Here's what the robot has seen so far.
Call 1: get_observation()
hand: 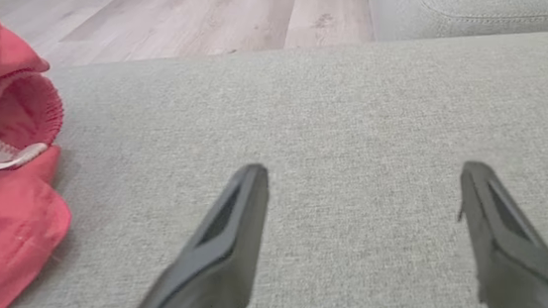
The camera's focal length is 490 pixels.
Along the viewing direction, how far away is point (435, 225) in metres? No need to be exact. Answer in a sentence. Point (435, 225) lies at roughly 0.21 m from the camera.
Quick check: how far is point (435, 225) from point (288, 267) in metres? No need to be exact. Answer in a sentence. The direct distance between point (435, 225) and point (288, 267) works out to 0.07 m.
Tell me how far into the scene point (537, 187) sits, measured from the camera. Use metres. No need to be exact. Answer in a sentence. Point (537, 187) has a depth from the camera of 0.21 m.
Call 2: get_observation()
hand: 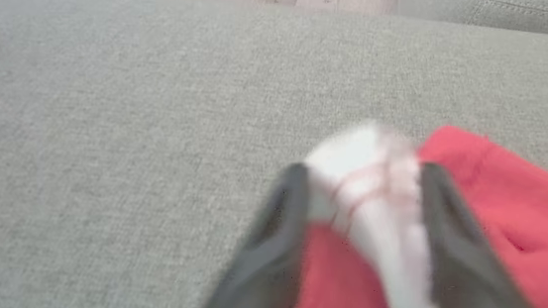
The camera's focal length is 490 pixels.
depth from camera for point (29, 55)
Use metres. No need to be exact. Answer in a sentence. The distance from the camera to point (29, 55) is 0.27 m.
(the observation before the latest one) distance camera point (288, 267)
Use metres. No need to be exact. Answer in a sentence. From where the picture was taken, point (288, 267) is about 0.20 m away.
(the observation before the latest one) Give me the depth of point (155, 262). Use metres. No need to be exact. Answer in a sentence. The camera is separated from point (155, 262) by 0.22 m.
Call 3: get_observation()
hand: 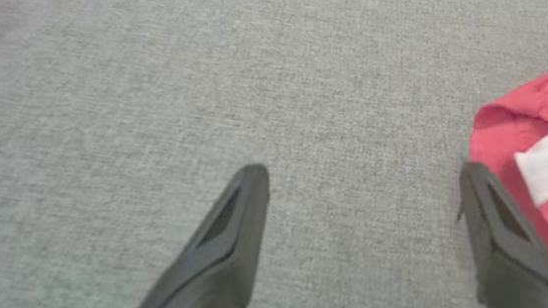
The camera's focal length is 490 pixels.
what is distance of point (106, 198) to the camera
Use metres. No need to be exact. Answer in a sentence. The camera sees point (106, 198) at a depth of 0.14 m.
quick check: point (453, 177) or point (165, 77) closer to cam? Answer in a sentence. In the comparison between point (453, 177) and point (165, 77), the closer to the camera is point (453, 177).
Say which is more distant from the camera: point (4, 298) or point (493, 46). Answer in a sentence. Between point (4, 298) and point (493, 46), the one lying at greater depth is point (493, 46).
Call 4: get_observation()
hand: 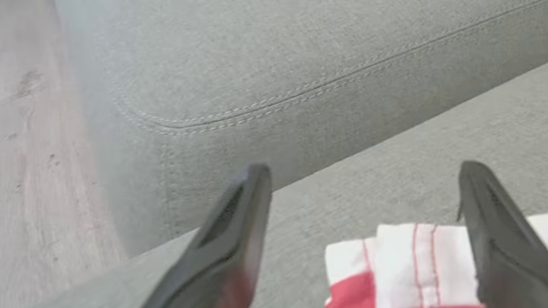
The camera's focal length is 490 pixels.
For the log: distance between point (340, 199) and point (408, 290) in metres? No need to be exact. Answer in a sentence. A string stretched from point (340, 199) to point (408, 290) would measure 0.07 m.
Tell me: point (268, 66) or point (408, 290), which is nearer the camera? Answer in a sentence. Checking point (268, 66) against point (408, 290), the one with less depth is point (408, 290).
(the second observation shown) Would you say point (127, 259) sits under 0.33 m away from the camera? Yes
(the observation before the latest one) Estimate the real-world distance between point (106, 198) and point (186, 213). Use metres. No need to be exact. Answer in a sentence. A straight line from point (106, 198) to point (186, 213) would be 0.02 m long.
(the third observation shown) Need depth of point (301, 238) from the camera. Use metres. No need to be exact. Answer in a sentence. Seen from the camera, point (301, 238) lies at a depth of 0.13 m.
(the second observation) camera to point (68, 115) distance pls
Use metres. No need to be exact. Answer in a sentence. The depth at point (68, 115) is 0.22 m.
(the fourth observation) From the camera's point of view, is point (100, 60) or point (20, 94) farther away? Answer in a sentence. Between point (20, 94) and point (100, 60), the more distant from the lens is point (20, 94).
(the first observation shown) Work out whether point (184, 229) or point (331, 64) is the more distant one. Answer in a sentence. From the camera's viewpoint, the farther of point (184, 229) and point (331, 64) is point (331, 64).
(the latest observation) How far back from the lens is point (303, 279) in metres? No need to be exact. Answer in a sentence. The depth at point (303, 279) is 0.16 m.
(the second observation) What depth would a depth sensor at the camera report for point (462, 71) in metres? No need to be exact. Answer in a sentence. Point (462, 71) appears at a camera distance of 0.25 m.
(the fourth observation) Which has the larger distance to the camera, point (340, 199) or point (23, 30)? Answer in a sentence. When point (340, 199) and point (23, 30) are compared by camera distance, the farther is point (23, 30).
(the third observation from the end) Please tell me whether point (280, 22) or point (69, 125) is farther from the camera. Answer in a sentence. Between point (280, 22) and point (69, 125), the more distant from the lens is point (280, 22).
